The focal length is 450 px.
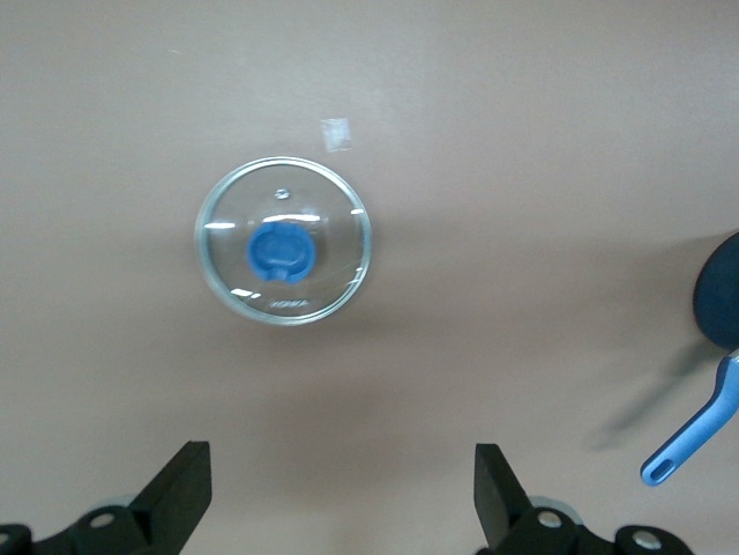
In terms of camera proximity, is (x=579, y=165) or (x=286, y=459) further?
(x=286, y=459)

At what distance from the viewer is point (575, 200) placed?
47.4 centimetres

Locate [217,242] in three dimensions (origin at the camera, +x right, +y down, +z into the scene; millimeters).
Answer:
(-155, -40, 444)

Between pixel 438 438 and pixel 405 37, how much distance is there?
17.16 inches

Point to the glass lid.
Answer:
(284, 241)

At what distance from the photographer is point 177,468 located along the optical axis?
5.05 inches

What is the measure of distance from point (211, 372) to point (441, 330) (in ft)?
0.838

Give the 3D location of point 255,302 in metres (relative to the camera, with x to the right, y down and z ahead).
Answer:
(-0.122, 0.021, 0.466)

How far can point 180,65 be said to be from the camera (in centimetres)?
39.8

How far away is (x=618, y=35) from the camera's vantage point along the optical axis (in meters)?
0.432

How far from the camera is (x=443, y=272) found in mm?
480

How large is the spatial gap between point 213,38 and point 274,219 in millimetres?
168

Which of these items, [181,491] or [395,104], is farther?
[395,104]

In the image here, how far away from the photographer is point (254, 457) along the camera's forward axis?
20.41 inches

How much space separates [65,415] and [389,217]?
408 mm

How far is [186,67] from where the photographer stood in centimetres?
39.9

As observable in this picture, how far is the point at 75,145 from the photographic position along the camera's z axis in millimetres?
407
